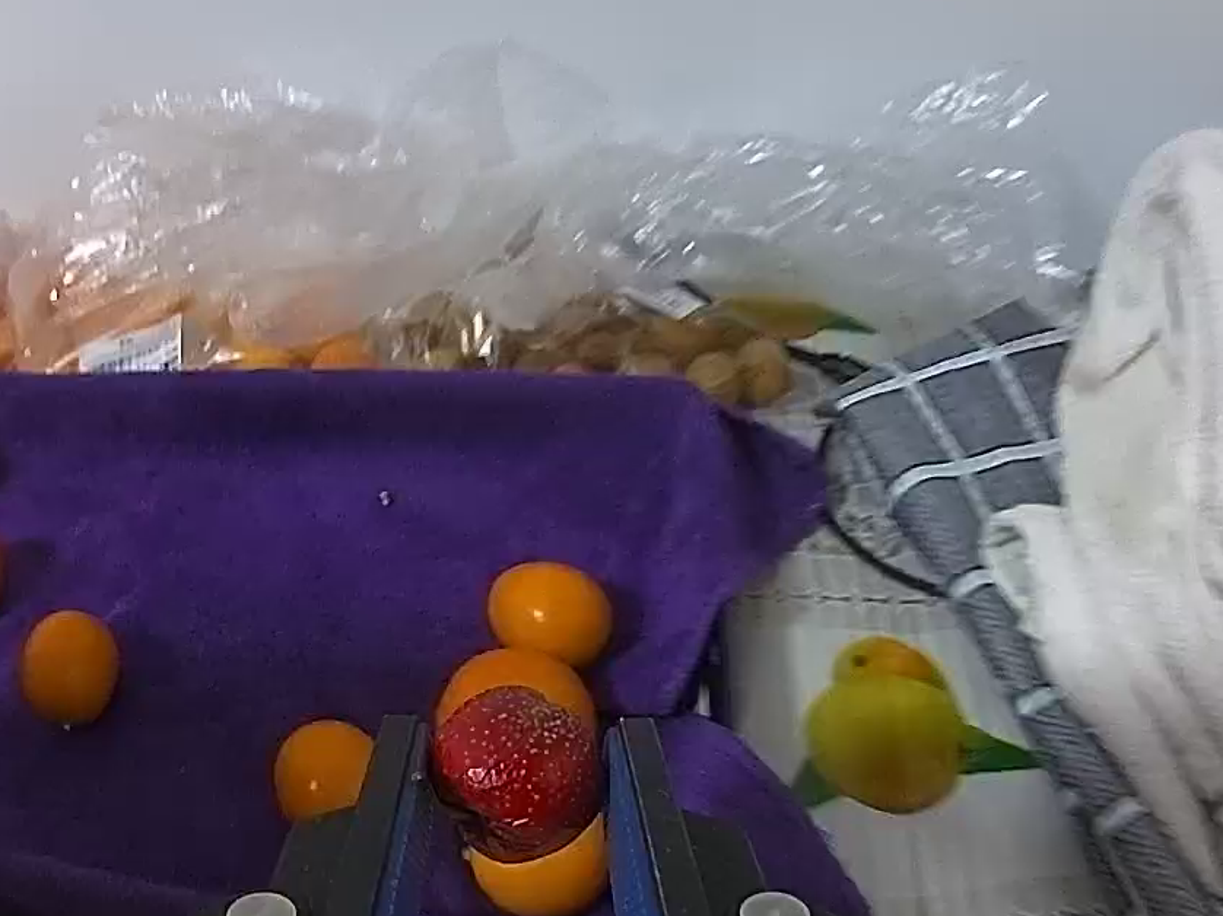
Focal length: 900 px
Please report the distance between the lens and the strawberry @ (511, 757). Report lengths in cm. Estimated at 11.3 centimeters.
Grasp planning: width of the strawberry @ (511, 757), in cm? It's about 2.1 centimeters across.
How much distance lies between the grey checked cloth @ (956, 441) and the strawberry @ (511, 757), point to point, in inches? Roughly 9.2 inches in a straight line.
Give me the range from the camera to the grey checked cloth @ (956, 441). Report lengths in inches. That's 11.1 inches.
